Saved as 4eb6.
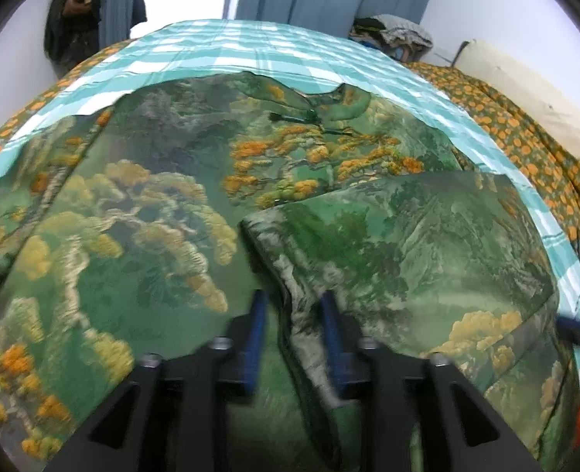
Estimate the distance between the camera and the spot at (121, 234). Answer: 9.3 centimeters
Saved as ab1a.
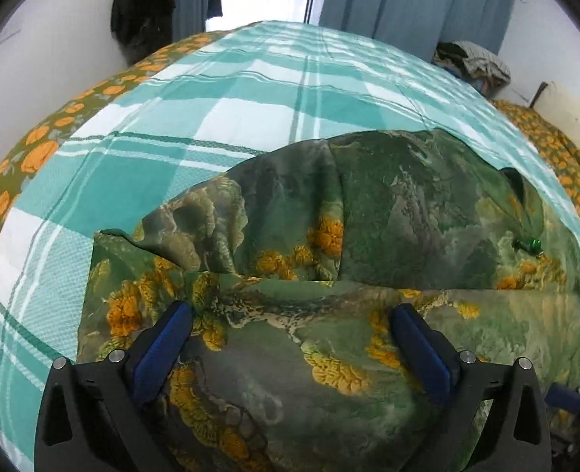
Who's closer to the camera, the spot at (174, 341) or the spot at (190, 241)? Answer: the spot at (174, 341)
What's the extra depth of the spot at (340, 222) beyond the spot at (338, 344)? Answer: 2.5 centimeters
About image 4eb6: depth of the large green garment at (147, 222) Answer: 10.1 centimeters
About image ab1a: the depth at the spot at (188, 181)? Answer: 13.9 centimeters
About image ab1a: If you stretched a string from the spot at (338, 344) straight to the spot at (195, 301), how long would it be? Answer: 6.2 centimeters
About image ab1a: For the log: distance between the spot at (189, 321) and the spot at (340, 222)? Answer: 8.1 centimeters
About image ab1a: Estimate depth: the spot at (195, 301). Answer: 9.5 centimeters
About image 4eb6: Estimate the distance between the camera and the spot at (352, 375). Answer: 6.4 centimeters
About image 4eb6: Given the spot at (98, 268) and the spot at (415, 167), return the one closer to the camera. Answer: the spot at (98, 268)
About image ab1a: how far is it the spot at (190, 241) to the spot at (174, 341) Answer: 4.4 centimeters
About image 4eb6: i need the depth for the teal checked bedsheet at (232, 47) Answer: 43.6 centimeters
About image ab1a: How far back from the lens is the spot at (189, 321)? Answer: 8.9 centimeters
